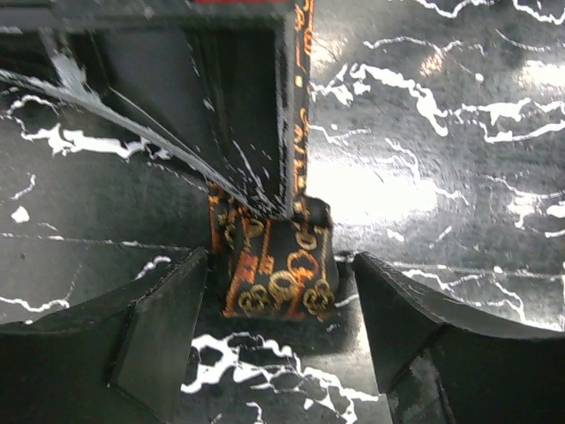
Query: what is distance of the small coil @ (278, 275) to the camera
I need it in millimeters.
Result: about 128 mm
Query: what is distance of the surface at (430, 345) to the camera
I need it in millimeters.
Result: about 76 mm
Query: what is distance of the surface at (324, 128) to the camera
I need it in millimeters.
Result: about 158 mm
